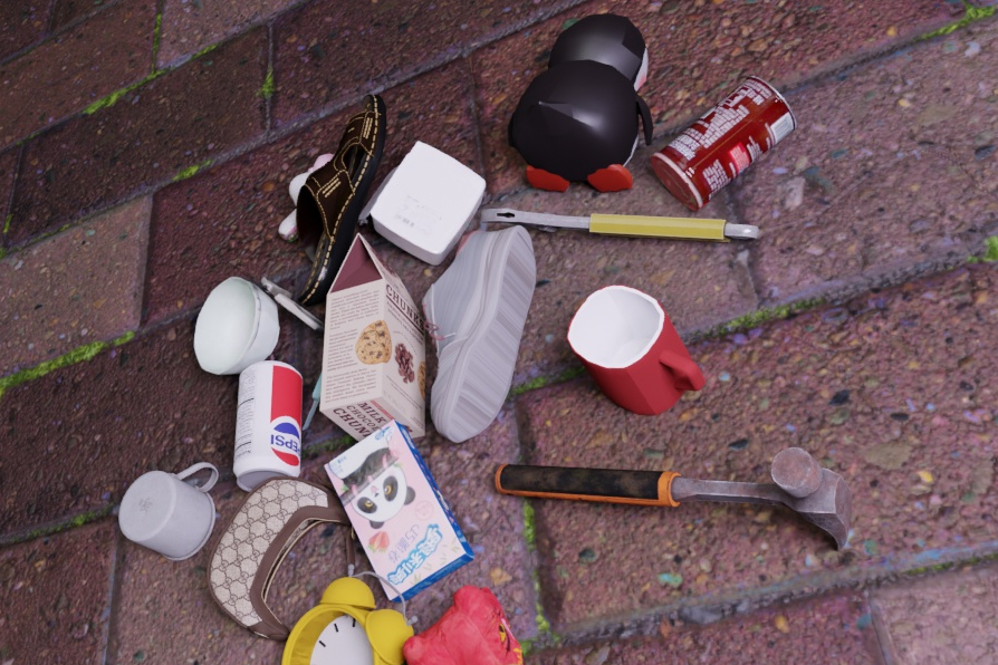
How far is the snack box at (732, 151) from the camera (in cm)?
99.9
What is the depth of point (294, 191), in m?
1.255
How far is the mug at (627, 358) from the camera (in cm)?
91.2
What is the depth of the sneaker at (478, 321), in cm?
103.0
